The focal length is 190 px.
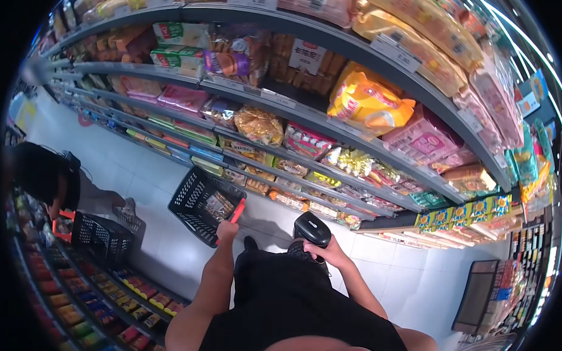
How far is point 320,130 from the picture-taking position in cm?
56.0

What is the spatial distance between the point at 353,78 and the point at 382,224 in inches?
49.47

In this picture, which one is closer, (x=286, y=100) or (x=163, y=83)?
(x=286, y=100)

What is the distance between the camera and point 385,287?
1.597 meters

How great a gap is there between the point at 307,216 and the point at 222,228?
1.414ft

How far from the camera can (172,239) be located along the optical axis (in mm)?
1534

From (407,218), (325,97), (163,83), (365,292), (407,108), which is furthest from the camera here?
(407,218)

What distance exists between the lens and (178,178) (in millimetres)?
1564

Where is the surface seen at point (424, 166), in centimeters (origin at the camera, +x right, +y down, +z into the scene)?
(49.5, -3.1, 51.0)

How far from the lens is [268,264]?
63.8 centimetres

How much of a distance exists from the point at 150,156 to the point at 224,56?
1.683 meters

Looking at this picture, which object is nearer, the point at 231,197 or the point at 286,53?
the point at 286,53

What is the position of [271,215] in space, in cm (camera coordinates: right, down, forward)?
(-8.6, 34.0, 158.6)

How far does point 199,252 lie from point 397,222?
1825mm

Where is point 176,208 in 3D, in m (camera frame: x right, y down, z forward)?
(-0.740, 0.236, 1.168)

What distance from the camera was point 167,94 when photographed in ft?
2.285

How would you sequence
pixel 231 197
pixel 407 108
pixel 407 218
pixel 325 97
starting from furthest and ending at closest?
pixel 231 197, pixel 407 218, pixel 325 97, pixel 407 108

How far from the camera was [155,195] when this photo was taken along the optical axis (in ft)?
4.978

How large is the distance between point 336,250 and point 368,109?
0.359 meters

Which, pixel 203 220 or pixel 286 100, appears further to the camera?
pixel 203 220

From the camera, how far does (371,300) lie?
0.404 m

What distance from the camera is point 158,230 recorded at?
57.79 inches

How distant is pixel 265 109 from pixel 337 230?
1431 millimetres
